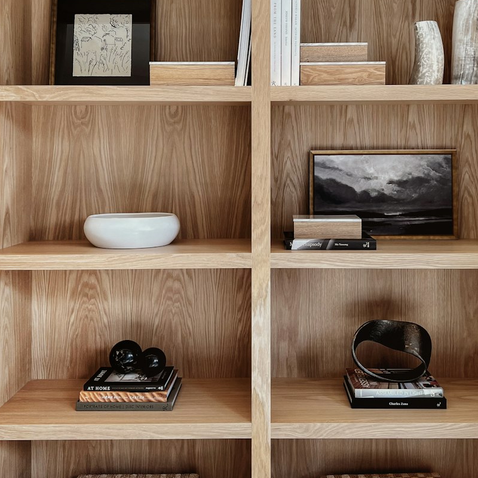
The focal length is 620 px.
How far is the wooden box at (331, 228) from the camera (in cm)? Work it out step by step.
Edges: (293, 227), (362, 227)
Real size ≈ 18.5 cm
Apparent size = 362 - 293 = 69 px
Depth = focal length × real size / apparent size = 620 × 18.5 / 69 = 166.2 cm
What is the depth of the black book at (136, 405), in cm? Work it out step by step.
Edges: (76, 410), (182, 386)
Real size ≈ 29.0 cm
Apparent size = √((182 - 76)² + (410 - 386)²) = 109 px
Depth = focal length × real size / apparent size = 620 × 29.0 / 109 = 165.0 cm
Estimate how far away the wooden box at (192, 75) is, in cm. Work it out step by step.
Edges: (149, 73), (235, 73)
Real size ≈ 22.7 cm
Apparent size = 235 - 149 = 86 px
Depth = focal length × real size / apparent size = 620 × 22.7 / 86 = 163.7 cm
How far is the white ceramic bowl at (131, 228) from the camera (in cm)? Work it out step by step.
Edges: (83, 231), (179, 229)
Real size ≈ 26.0 cm
Apparent size = √((179 - 83)² + (231 - 229)²) = 96 px
Depth = focal length × real size / apparent size = 620 × 26.0 / 96 = 167.9 cm
